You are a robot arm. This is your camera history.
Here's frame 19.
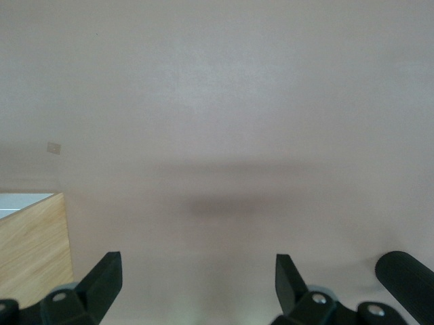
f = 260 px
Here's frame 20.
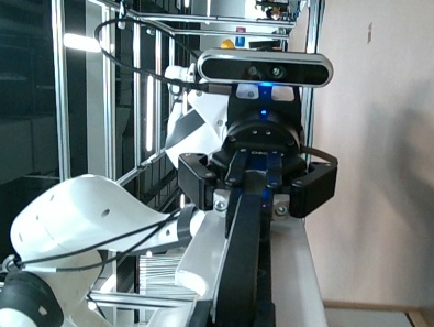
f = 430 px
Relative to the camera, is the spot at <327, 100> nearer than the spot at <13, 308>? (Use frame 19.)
No
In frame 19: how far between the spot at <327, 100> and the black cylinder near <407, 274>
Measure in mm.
397
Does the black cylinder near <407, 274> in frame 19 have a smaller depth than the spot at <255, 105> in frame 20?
No
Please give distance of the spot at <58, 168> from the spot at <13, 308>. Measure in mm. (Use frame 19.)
542
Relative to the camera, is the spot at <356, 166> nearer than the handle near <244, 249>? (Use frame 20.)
No
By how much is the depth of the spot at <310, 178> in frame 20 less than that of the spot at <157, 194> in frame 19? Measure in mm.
283
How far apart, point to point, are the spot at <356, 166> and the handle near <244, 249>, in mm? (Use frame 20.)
543
